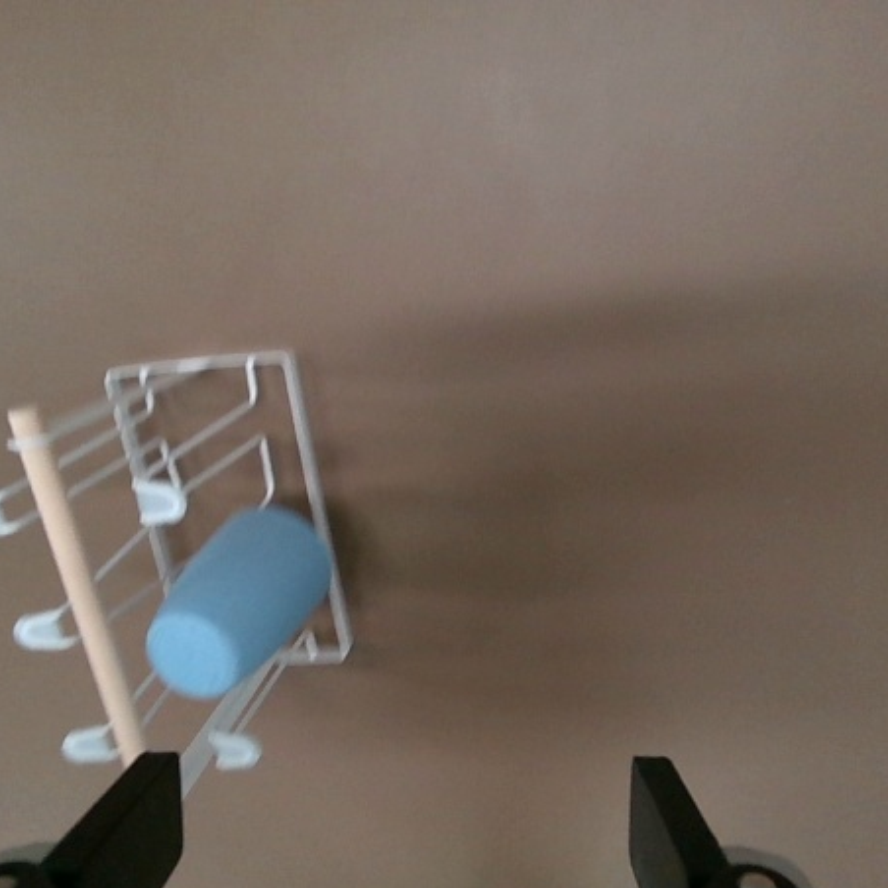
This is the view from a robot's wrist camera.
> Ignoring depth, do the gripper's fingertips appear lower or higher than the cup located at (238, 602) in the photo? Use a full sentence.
The gripper's fingertips are lower in the photo.
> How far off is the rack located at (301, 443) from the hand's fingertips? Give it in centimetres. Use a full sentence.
The Euclidean distance from the gripper fingertips to the rack located at (301, 443) is 36.3cm.
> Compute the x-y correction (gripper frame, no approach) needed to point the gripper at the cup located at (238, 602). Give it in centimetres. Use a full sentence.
The sideways and vertical offset from the gripper's axis to the cup located at (238, 602) is 11.1cm left and 2.7cm down.
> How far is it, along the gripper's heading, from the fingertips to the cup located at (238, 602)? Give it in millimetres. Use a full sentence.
Ignoring sideways offset, the cup located at (238, 602) is ahead of the fingertips along the gripper's axis by 253mm.
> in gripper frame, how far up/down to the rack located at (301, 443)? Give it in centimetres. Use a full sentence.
The up/down move of the end effector in its own frame that lines it up with the rack located at (301, 443) is 5.7cm up.
